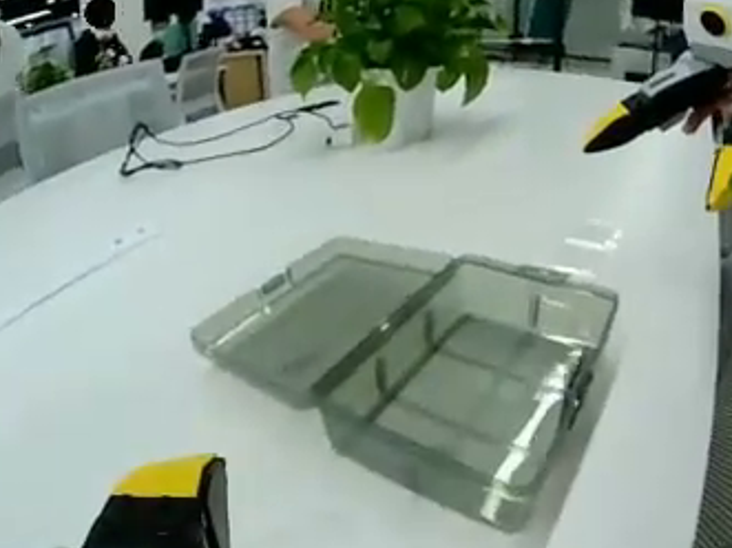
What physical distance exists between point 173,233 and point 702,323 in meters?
0.548

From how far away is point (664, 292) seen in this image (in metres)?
0.328

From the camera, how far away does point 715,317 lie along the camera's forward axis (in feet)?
0.952

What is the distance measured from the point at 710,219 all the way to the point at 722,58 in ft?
0.875

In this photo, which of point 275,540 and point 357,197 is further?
point 357,197

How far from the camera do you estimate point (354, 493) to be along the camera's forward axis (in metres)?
0.219

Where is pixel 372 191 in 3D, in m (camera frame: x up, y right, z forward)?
(0.102, 0.007, 0.571)

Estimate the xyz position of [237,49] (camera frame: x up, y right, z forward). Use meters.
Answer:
(2.266, -1.457, 4.362)

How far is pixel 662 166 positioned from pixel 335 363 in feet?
2.036

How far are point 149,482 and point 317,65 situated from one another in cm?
69.4

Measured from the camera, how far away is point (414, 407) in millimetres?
265

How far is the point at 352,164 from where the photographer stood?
67.5 cm

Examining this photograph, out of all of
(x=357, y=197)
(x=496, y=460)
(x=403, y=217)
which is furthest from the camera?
(x=357, y=197)

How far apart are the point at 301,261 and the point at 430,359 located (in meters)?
0.131

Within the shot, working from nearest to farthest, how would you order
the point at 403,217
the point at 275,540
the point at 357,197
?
the point at 275,540 < the point at 403,217 < the point at 357,197

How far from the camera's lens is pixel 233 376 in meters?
0.305

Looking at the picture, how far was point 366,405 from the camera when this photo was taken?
10.20 inches

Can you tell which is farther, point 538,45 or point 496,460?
point 538,45

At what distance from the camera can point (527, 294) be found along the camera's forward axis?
300 millimetres

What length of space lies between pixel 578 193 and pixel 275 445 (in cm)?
45.8

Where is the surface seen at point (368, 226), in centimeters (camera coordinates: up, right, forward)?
(4.9, 0.2, 48.5)

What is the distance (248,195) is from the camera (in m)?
0.604
